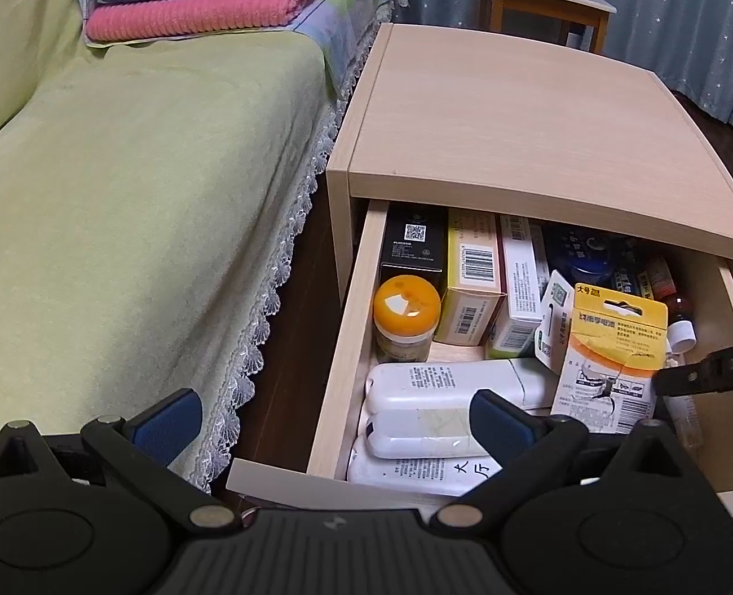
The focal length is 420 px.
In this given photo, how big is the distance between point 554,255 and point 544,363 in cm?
9.8

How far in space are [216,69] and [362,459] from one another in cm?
56.2

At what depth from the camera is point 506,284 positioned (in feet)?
0.945

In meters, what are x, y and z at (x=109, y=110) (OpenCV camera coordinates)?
(-0.357, -0.265, 0.483)

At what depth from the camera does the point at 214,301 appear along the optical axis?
0.436 metres

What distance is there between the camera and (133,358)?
0.314 meters

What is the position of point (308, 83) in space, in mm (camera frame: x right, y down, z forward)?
(-91, -348, 632)

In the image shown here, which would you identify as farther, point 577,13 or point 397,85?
point 577,13

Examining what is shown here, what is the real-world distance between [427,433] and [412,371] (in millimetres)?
45

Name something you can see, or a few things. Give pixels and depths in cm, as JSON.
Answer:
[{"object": "green bed", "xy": [111, 181], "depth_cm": 38.4}, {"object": "card", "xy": [616, 345], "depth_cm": 26.2}, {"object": "orange-capped jar", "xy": [407, 311], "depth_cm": 26.9}, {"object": "nightstand", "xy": [517, 125], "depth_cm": 32.6}, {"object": "white cases", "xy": [450, 402], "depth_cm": 26.2}]

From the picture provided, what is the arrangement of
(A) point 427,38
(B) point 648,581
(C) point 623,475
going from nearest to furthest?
(B) point 648,581
(C) point 623,475
(A) point 427,38

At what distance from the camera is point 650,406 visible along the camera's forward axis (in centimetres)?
25.4

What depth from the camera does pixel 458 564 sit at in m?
0.051

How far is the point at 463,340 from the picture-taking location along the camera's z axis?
320 millimetres

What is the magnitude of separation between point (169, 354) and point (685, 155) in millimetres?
534

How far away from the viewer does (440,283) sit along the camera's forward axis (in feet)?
0.968

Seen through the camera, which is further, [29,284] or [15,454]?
[29,284]

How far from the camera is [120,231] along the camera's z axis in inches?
13.60
